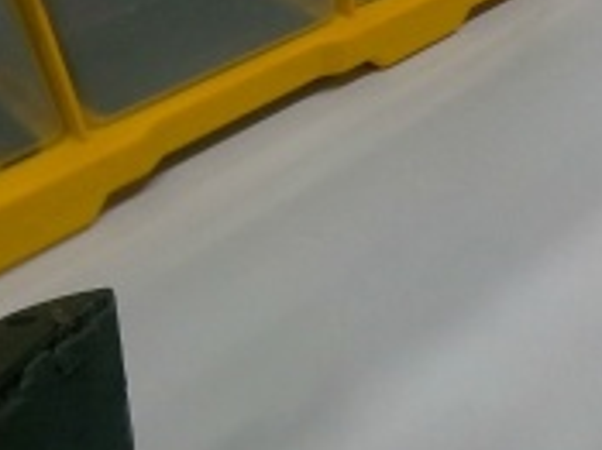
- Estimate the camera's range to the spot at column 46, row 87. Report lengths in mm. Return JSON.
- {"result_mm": 252}
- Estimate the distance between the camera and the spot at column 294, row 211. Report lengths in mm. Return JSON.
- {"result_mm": 268}
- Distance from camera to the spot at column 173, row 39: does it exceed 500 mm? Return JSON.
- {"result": false}
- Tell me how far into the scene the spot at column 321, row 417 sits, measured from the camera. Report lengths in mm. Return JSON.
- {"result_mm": 203}
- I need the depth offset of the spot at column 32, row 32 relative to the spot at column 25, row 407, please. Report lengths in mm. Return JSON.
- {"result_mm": 167}
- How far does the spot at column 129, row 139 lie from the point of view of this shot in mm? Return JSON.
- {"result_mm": 267}
